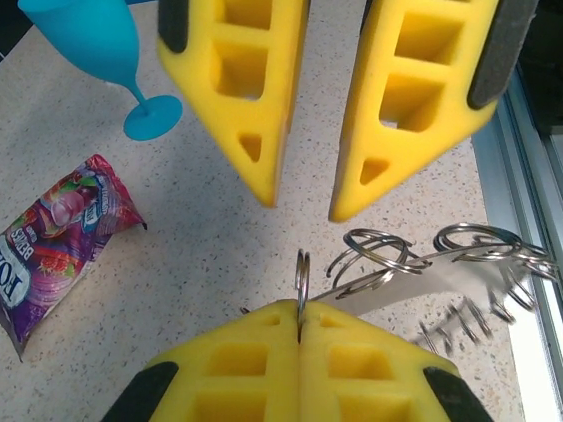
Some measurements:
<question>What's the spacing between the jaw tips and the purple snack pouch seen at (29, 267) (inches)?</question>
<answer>12.7 in</answer>
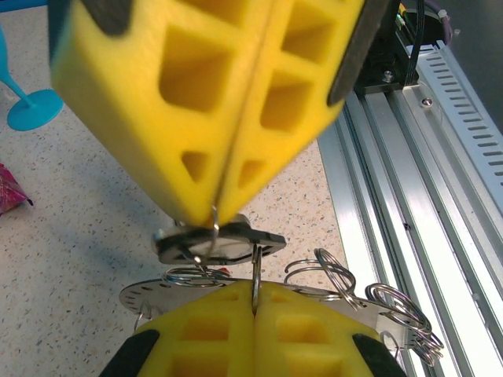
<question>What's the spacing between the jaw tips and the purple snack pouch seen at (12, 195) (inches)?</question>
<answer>12.0 in</answer>
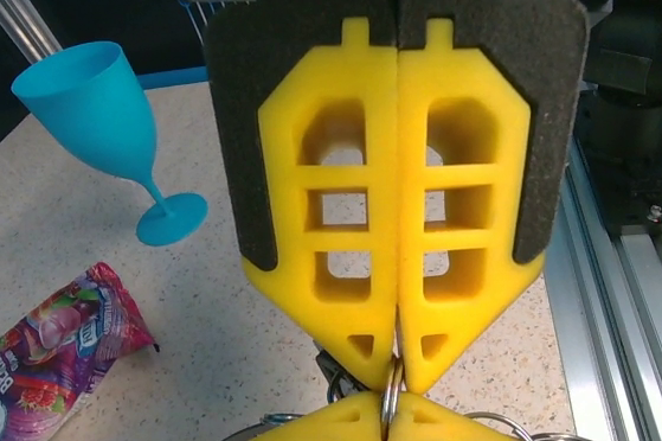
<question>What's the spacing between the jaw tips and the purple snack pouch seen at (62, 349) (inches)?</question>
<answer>12.7 in</answer>
